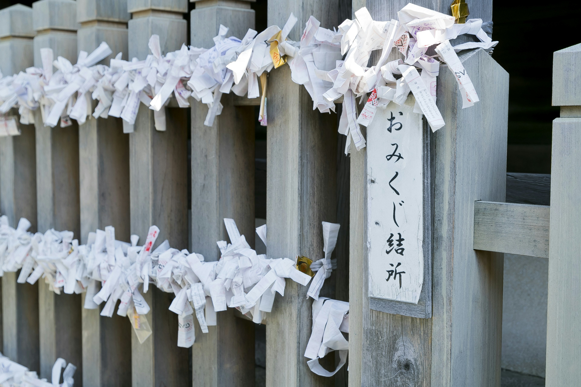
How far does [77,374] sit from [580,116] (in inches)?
65.3

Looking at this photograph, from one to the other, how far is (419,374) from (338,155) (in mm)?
703

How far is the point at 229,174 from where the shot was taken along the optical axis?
1.32m

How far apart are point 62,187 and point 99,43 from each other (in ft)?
1.58

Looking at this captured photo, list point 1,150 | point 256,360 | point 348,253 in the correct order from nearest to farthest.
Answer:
1. point 348,253
2. point 1,150
3. point 256,360

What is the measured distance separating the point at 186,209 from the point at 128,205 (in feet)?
0.82

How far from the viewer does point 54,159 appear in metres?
1.71

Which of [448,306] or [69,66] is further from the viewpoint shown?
[69,66]

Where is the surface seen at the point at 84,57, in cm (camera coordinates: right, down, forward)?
(-58, -38, 154)

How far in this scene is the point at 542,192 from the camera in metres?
1.63

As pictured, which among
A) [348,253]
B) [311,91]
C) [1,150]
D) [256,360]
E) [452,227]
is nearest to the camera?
[452,227]

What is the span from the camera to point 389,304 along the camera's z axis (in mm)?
923

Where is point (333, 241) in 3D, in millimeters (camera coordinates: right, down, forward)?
(92, 105, 1176)

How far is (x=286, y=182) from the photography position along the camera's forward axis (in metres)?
1.16

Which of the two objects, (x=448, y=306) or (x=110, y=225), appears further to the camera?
(x=110, y=225)

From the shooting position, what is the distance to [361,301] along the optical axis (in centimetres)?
102

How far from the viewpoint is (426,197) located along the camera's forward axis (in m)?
0.87

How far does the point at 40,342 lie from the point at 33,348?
5.1 inches

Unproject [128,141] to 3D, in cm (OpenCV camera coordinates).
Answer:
(-50, -16, 169)

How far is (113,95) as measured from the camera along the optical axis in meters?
1.49

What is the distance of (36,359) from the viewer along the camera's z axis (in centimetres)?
190

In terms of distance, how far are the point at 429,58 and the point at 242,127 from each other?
23.0 inches

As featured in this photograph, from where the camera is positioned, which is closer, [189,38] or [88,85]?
[88,85]
